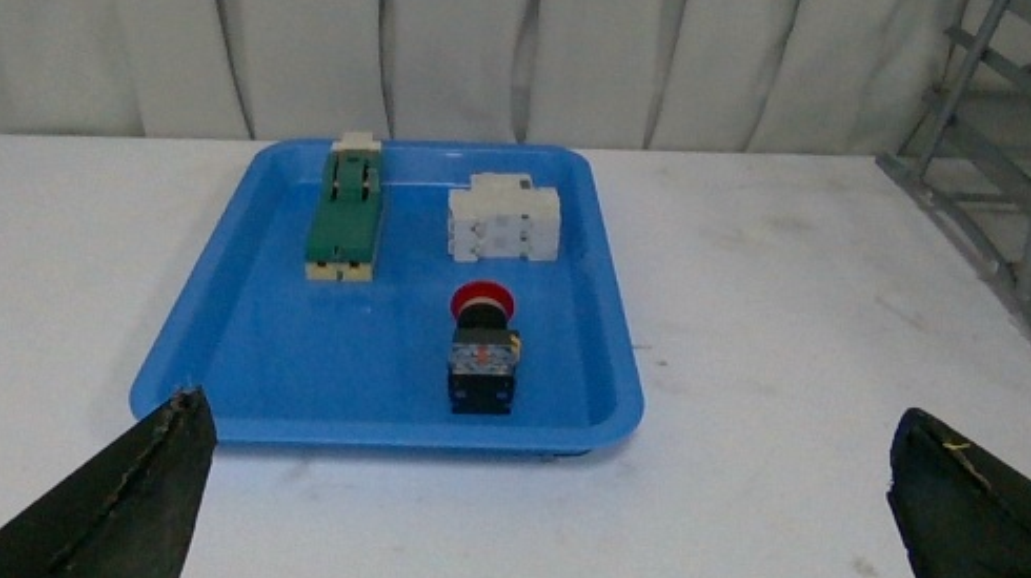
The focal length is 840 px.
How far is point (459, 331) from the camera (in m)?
0.467
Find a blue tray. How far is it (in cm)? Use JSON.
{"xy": [306, 364], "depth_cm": 48.8}
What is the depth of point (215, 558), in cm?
37.8
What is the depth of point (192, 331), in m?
0.473
